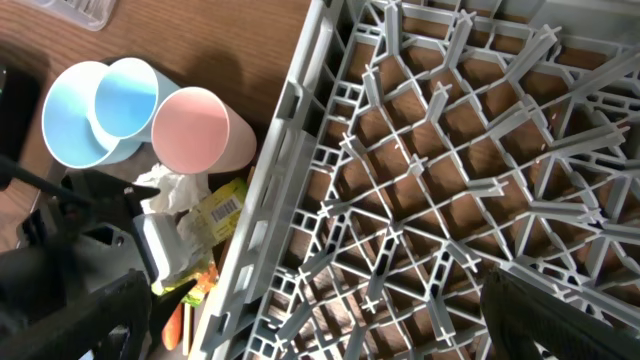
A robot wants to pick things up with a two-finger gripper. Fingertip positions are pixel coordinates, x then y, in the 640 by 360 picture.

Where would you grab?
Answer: [[141, 152], [172, 68]]

